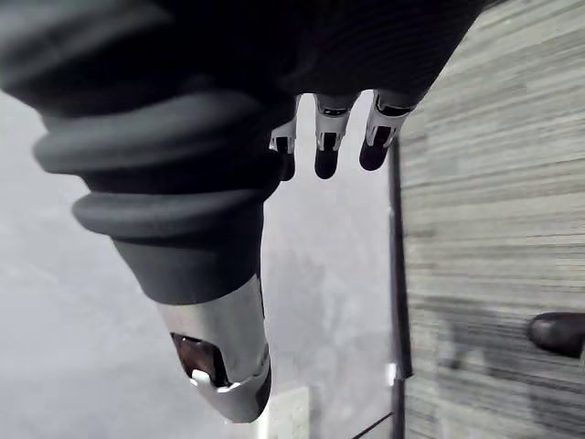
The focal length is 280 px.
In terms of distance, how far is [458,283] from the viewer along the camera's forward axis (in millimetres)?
571

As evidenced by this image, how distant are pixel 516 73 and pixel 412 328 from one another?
58.2 cm

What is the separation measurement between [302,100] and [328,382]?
0.444m

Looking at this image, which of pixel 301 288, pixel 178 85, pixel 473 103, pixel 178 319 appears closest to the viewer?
pixel 178 85

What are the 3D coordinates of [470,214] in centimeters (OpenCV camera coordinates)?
(39.3, -3.1, 58.8)

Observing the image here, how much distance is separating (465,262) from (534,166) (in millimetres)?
222

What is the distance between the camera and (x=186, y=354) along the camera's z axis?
0.071 meters

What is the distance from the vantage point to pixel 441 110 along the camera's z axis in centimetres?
65.3

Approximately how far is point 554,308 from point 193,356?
0.649 metres

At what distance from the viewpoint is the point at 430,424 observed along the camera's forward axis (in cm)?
55.2

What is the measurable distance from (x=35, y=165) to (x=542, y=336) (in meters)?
0.722

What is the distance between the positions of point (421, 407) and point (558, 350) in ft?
0.872

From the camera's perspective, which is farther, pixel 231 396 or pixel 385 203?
pixel 385 203

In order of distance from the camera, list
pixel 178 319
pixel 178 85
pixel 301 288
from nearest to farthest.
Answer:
1. pixel 178 85
2. pixel 178 319
3. pixel 301 288

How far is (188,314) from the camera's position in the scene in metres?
0.064

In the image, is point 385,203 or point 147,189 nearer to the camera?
point 147,189

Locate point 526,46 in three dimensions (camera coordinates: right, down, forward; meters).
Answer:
(0.508, -0.386, 0.572)

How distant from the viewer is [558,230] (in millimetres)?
495

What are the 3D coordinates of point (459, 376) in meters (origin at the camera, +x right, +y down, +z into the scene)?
(0.341, 0.290, 0.540)

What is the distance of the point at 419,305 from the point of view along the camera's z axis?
606 millimetres

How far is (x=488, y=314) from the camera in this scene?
1.743 feet

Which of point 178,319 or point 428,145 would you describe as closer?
point 178,319

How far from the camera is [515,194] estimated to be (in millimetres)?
546
